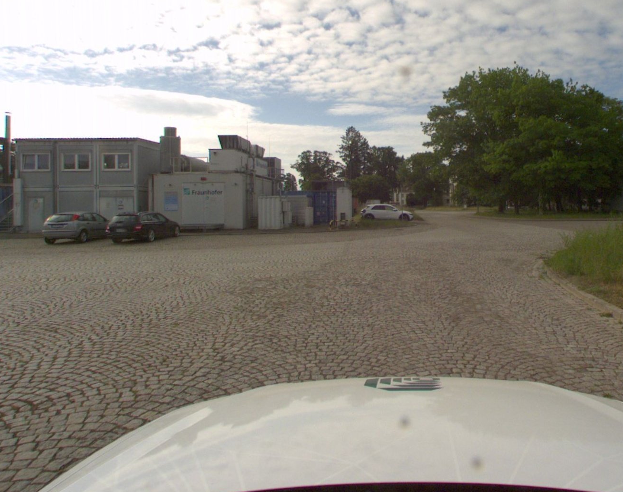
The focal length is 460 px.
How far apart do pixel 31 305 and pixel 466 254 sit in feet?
36.7

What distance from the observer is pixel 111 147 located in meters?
30.9

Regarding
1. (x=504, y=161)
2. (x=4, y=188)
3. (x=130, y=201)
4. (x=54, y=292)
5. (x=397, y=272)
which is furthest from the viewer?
(x=504, y=161)

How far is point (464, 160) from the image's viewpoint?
47189 millimetres

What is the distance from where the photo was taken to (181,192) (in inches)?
1194

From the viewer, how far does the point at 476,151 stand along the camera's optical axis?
45405mm

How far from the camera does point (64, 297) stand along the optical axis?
28.6ft

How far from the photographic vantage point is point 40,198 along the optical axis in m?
31.9

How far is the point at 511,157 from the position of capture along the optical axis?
4141 centimetres

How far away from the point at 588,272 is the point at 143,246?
18.9m

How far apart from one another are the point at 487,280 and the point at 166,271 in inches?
285

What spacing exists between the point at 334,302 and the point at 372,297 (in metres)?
0.81

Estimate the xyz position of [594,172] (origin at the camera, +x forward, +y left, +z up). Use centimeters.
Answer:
(3873, -2646, 662)

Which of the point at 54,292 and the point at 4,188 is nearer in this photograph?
the point at 54,292

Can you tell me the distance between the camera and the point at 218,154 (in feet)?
98.6

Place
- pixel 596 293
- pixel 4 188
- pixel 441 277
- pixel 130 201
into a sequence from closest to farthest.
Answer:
1. pixel 596 293
2. pixel 441 277
3. pixel 130 201
4. pixel 4 188

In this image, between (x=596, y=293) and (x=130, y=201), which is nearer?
(x=596, y=293)

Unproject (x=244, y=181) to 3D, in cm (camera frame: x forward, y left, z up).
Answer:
(3046, 395, 413)

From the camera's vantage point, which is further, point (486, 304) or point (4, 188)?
point (4, 188)

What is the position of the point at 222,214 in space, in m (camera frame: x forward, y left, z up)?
(30.27, 5.22, 2.01)

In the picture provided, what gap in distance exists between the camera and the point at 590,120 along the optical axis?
3819 centimetres

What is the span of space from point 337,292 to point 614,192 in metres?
49.3

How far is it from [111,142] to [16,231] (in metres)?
7.89
